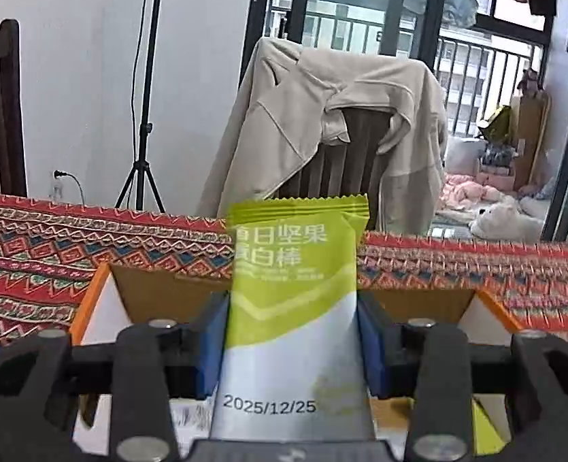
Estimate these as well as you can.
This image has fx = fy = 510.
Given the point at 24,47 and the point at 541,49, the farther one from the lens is the point at 541,49.
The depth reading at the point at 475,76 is 3.76 m.
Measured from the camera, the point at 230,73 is 1.82 m away.
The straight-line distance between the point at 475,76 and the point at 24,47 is 3.53 m.
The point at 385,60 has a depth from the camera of 1.17 m.
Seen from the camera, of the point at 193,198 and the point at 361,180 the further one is the point at 193,198.
